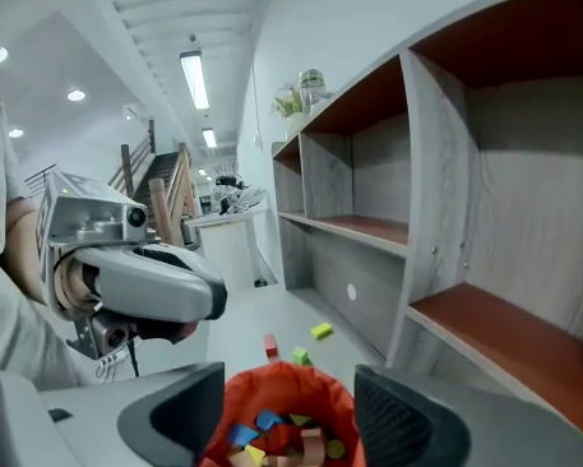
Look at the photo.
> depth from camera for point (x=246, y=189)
141.9 centimeters.
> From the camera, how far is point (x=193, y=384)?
6.6 centimeters.
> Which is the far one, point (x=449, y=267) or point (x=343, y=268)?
Point (x=343, y=268).
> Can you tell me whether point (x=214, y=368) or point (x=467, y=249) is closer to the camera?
Point (x=214, y=368).
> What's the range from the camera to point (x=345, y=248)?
53.7 centimeters.
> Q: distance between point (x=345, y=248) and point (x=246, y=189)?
107.0 centimeters.
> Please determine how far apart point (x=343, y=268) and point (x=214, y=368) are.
50.6 centimeters.
